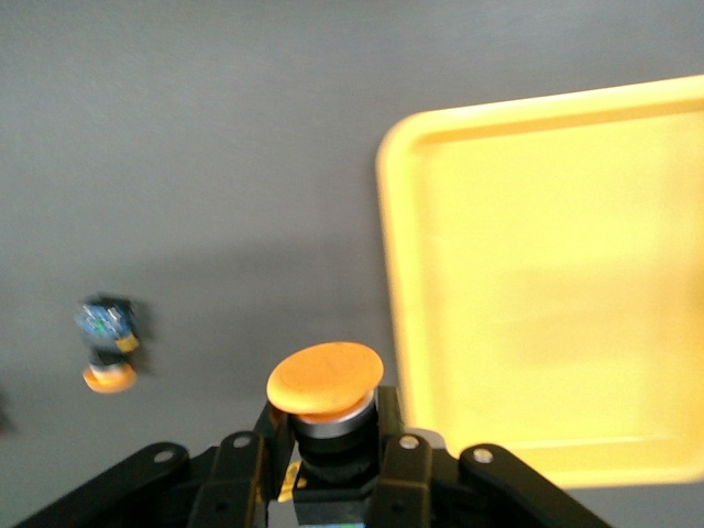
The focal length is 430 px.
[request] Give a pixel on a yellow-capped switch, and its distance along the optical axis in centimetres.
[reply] (326, 380), 14.1 cm
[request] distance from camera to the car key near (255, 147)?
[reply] There isn't a car key in this view.
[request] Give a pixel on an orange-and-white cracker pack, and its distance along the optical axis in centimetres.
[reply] I don't see an orange-and-white cracker pack.
